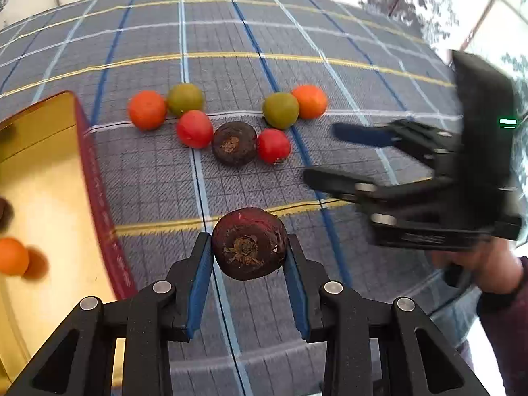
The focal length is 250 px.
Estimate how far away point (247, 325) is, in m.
0.16
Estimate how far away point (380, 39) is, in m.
0.45
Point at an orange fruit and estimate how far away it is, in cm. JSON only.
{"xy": [313, 99], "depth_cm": 24.0}
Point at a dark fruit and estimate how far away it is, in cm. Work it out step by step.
Position in the image: (250, 238)
Opposite edges: (214, 254), (285, 231)
Size in the image = √((285 - 214)² + (254 - 231)²) = 75 px
True size ≈ 3.4 cm
Distance = focal length · true size / size in the image = 250 · 3.4 / 75 = 11.3 cm
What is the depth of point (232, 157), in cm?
20.4
